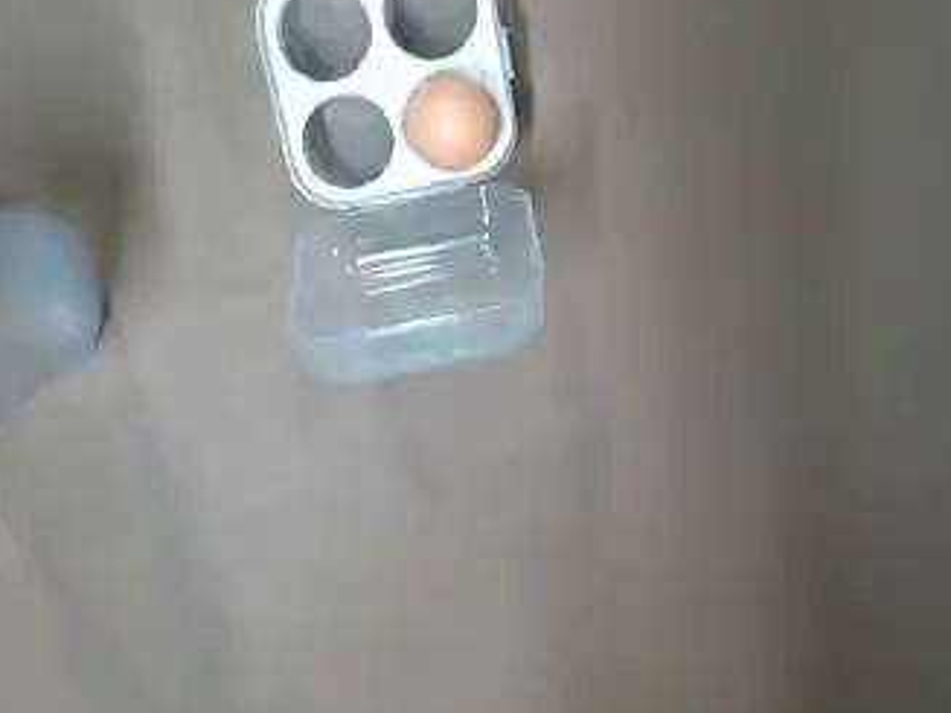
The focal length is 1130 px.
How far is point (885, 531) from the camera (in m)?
0.57
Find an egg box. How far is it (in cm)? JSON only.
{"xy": [367, 24], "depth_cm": 49.2}
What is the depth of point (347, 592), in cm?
59.5
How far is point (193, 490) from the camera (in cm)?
58.1
